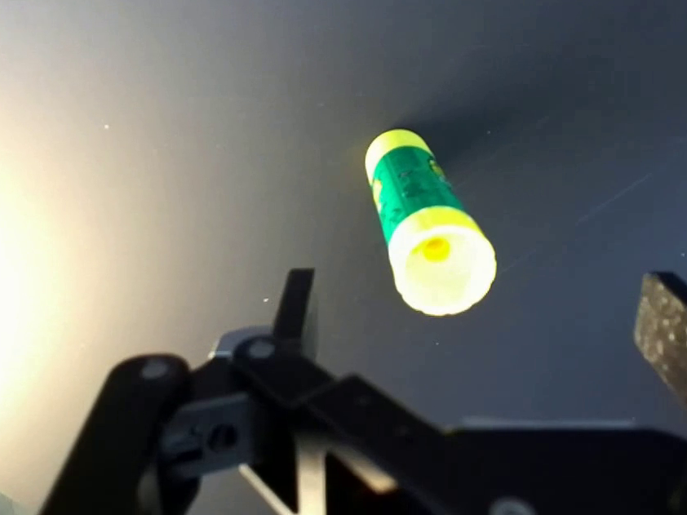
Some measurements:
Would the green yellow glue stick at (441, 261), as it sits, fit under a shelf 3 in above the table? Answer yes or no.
no
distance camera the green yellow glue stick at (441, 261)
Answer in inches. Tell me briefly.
7.4 in.
